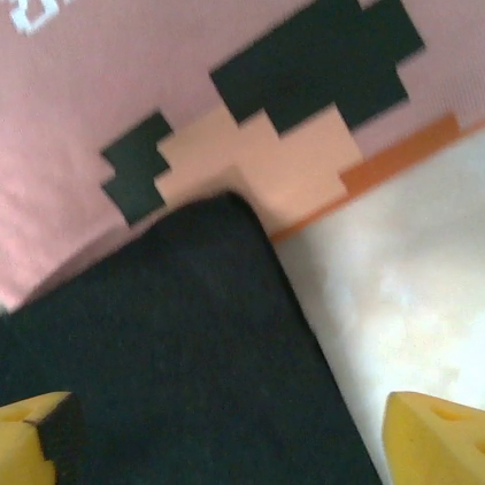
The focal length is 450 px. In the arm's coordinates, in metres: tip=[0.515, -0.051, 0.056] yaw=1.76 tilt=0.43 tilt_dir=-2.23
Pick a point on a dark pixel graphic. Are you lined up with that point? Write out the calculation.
Dark pixel graphic: at (338, 52)
Where the gripper would land: (270, 349)
Error right in the picture ≈ 0.017 m
Error up in the picture ≈ 0.075 m
Picture right, in the arm's axes = (cos(yaw), sin(yaw)) = (cos(1.76), sin(1.76)) = (-0.188, 0.982)
Picture up, in the arm's axes = (-sin(yaw), cos(yaw)) = (-0.982, -0.188)
Move = error right · picture right + error up · picture up = 0.017 · (-0.188, 0.982) + 0.075 · (-0.982, -0.188) = (-0.077, 0.003) m
Target = tip + move = (0.515, -0.051) + (-0.077, 0.003) = (0.438, -0.048) m
Distance to move = √((-0.077)² + 0.003²) = 0.077 m
Lined up (within 0.02 m)? 0.077 ≥ 0.02, so no
